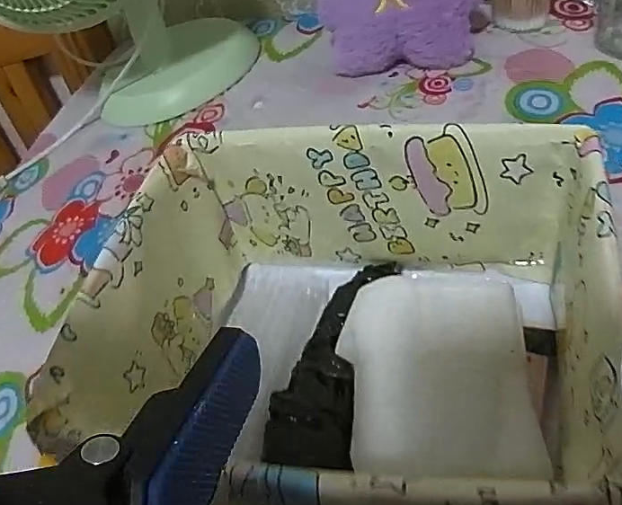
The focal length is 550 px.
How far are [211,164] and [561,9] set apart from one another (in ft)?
1.270

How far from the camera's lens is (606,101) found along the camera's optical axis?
350mm

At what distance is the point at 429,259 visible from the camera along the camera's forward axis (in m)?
0.268

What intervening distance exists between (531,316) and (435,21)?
10.19 inches

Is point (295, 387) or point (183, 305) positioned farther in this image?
point (183, 305)

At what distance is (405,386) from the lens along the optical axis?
0.200 meters

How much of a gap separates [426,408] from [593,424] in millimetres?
64

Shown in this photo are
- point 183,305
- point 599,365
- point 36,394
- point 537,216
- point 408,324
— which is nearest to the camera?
point 599,365

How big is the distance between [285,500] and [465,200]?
15.2cm

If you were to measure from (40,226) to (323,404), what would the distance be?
31.4cm

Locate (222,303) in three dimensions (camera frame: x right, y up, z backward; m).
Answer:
(-0.048, -0.027, -0.293)

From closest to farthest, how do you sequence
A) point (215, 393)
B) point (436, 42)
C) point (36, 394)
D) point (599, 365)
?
point (215, 393) < point (599, 365) < point (36, 394) < point (436, 42)

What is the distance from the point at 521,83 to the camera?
1.263 feet

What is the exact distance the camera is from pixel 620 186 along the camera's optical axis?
11.62 inches

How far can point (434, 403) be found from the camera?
194 mm

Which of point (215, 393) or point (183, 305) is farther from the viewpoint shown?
point (183, 305)

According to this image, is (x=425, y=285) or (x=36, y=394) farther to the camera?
(x=425, y=285)

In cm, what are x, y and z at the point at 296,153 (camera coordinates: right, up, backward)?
(-0.7, 4.4, -24.5)

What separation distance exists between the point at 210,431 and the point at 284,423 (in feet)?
0.416

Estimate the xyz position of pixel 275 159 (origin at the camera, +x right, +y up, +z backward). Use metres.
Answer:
(-0.017, 0.042, -0.249)

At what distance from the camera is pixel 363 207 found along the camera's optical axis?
0.256 metres

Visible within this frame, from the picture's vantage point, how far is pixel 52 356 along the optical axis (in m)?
0.190

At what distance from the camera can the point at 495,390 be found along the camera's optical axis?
19.3cm
